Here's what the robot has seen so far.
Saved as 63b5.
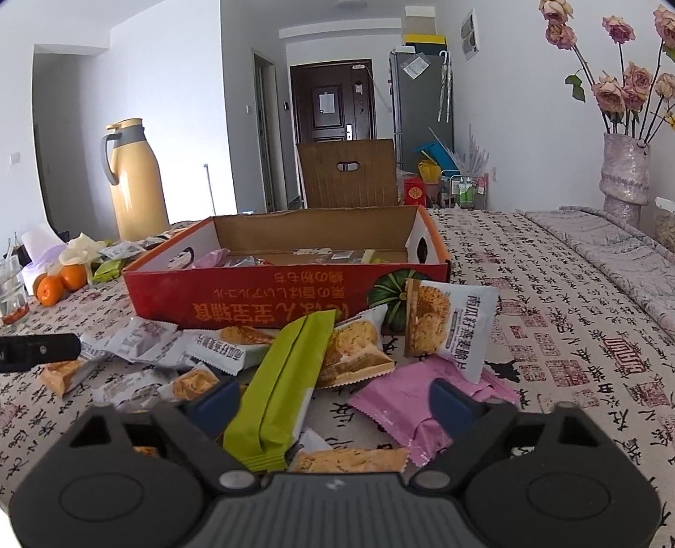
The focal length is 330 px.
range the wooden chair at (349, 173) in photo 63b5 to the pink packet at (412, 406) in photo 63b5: 1.21 m.
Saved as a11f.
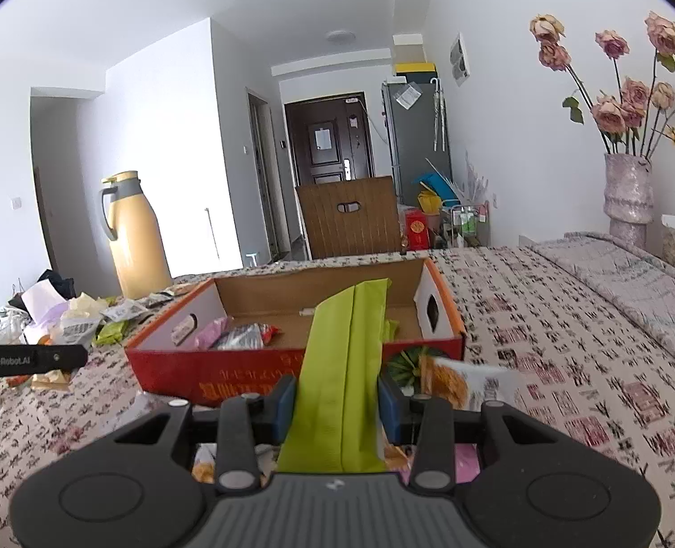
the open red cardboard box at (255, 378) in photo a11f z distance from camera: 0.27 m.
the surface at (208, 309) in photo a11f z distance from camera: 0.47 m.
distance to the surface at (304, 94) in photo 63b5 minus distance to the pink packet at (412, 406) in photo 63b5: 4.21 m.
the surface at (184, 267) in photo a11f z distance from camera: 3.01 m.
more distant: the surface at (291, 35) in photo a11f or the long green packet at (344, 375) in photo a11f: The surface at (291, 35) in photo a11f.
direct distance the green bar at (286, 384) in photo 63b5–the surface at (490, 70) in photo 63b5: 2.17 m.
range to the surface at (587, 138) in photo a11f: 0.79 m.
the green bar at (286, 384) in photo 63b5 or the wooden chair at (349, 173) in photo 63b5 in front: The green bar.
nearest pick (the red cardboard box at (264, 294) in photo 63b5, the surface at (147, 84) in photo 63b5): The red cardboard box at (264, 294) in photo 63b5.
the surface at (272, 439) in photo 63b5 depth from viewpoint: 0.15 m.
